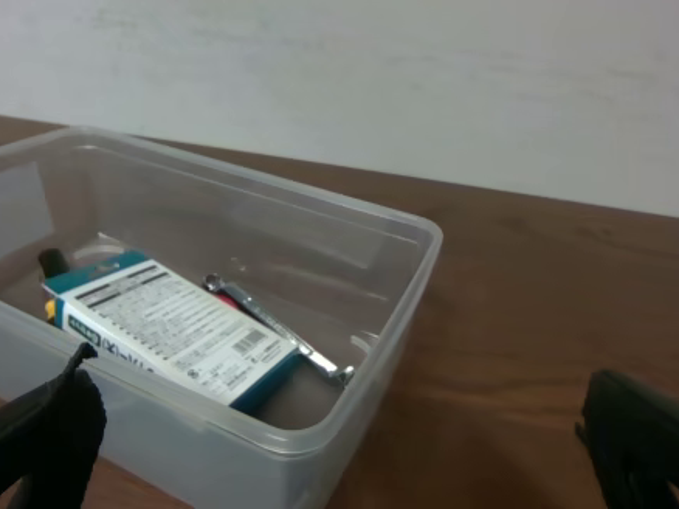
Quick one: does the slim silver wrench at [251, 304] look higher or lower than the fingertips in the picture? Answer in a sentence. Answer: In the picture, the slim silver wrench at [251, 304] appears higher than the fingertips.
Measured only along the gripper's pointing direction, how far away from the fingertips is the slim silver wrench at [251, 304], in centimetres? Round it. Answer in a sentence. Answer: For the fingertips to be even with the slim silver wrench at [251, 304], the arm must advance 24 centimetres.
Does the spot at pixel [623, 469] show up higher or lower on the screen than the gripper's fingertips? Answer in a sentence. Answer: The spot at pixel [623, 469] is lower in the photo.
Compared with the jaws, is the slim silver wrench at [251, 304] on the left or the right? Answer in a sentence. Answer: For alignment with the slim silver wrench at [251, 304], the direction of travel is left.
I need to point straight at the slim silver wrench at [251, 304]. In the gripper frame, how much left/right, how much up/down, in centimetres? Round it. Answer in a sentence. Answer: To center the slim silver wrench at [251, 304] on the tool axis, the gripper moves 6 centimetres left and 13 centimetres down.
